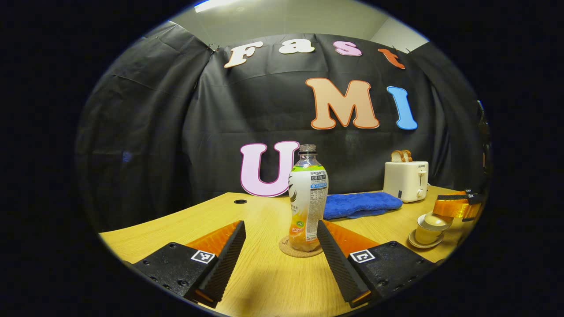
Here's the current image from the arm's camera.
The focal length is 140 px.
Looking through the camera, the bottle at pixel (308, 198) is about 17.6cm away.
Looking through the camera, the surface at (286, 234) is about 26.6cm away.
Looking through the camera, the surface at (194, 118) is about 63.8cm away.
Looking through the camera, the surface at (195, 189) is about 63.8cm away.
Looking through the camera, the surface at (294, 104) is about 60.9cm away.
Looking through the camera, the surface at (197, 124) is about 64.3cm away.
